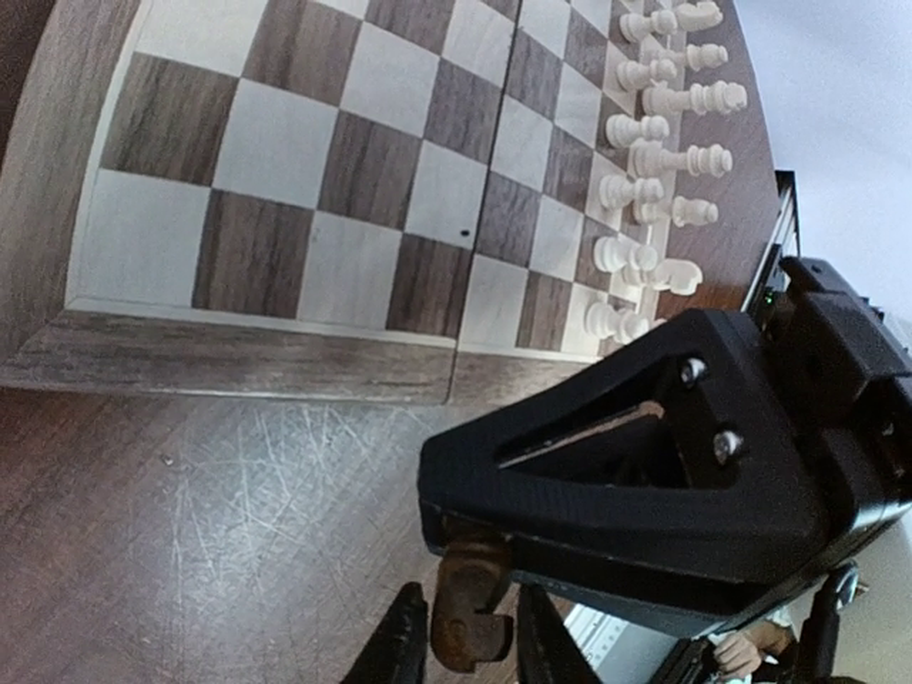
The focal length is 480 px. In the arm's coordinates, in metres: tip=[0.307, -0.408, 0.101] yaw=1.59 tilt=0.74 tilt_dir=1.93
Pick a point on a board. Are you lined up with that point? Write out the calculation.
Board: pixel (285, 214)
Going straight down, the gripper lands at: (473, 603)
Offset right in the image ≈ -0.011 m
Offset up in the image ≈ 0.083 m
Image right, in the arm's axes = (cos(yaw), sin(yaw)) = (cos(1.59), sin(1.59)) = (-0.019, 1.000)
Image up, in the arm's axes = (-sin(yaw), cos(yaw)) = (-1.000, -0.019)
Move = offset right · image right + offset up · image up = -0.011 · (-0.019, 1.000) + 0.083 · (-1.000, -0.019) = (-0.083, -0.013) m
Target = tip + move = (0.307, -0.408) + (-0.083, -0.013) = (0.224, -0.421) m
Distance to move = √((-0.083)² + (-0.013)²) = 0.084 m
Lined up (within 0.02 m)? 0.084 ≥ 0.02, so no
